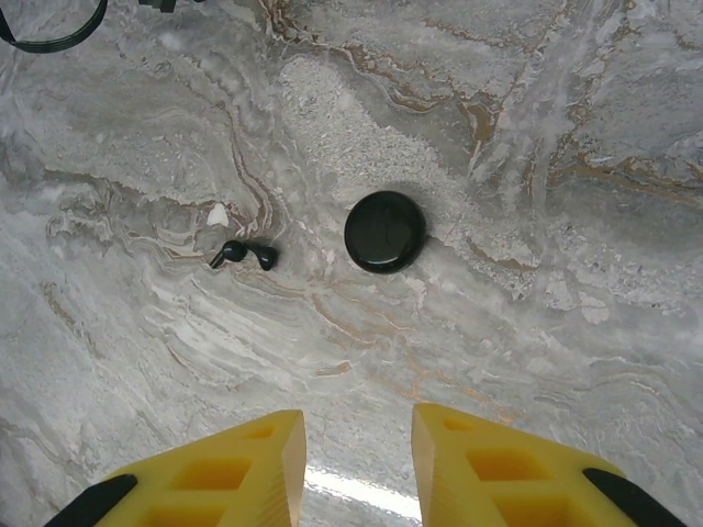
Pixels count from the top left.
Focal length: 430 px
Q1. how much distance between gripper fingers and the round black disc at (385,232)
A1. 161 millimetres

